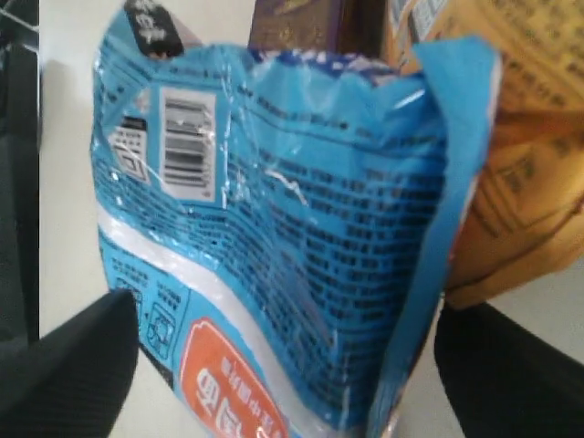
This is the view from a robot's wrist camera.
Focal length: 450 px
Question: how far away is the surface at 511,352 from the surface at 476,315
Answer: It's about 15 mm.

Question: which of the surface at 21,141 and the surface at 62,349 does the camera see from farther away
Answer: Looks like the surface at 21,141.

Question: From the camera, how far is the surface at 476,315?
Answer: Roughly 101 mm.

